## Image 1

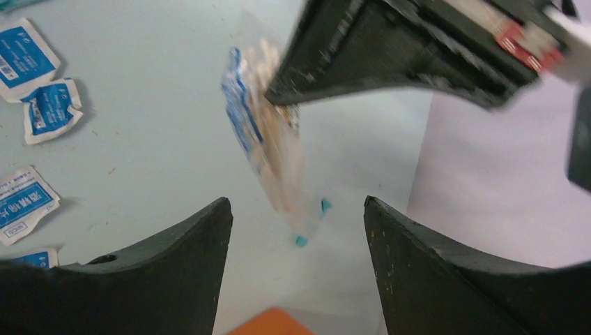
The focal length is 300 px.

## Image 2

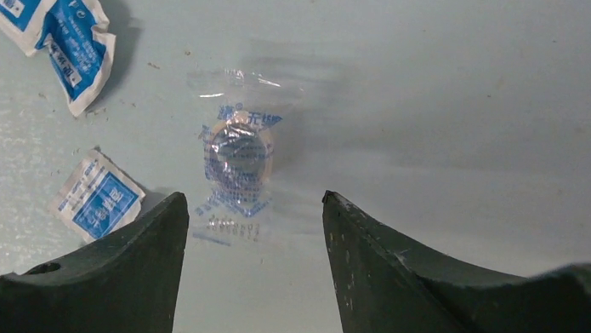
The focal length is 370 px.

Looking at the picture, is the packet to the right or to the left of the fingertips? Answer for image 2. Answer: left
